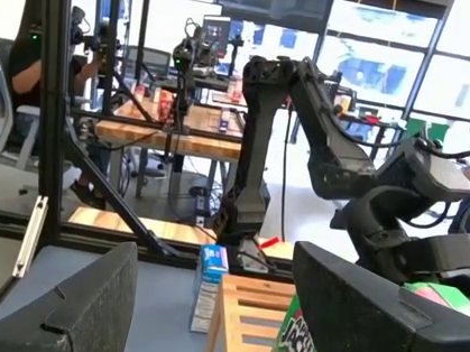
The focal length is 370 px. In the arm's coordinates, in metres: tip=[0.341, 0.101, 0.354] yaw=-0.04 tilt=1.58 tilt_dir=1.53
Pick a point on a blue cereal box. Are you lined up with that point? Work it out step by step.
Blue cereal box: at (212, 267)
Going straight down, the gripper lands: below the picture
Error right in the picture ~ 0.054 m
Error up in the picture ~ 0.368 m
Picture right, in the arm's axes = (cos(yaw), sin(yaw)) = (cos(-0.04), sin(-0.04)) = (0.999, -0.040)
Picture up, in the arm's axes = (-sin(yaw), cos(yaw)) = (0.040, 0.999)
Move = error right * picture right + error up * picture up = 0.054 * (0.999, -0.040) + 0.368 * (0.040, 0.999) = (0.069, 0.365) m
New position = tip + move = (0.341, 0.101) + (0.069, 0.365) = (0.410, 0.466) m
Length of the move = sqrt(0.069**2 + 0.365**2) = 0.371 m
Lined up (within 0.02 m)? 0.371 >= 0.02, so no
